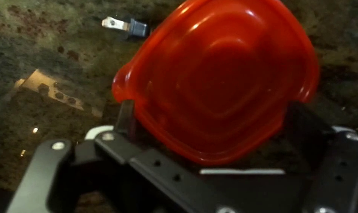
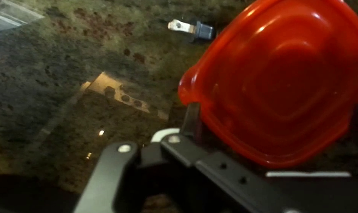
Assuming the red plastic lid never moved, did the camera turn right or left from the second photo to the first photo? right
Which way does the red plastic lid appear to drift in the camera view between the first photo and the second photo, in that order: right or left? right
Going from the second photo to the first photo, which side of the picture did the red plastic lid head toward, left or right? left
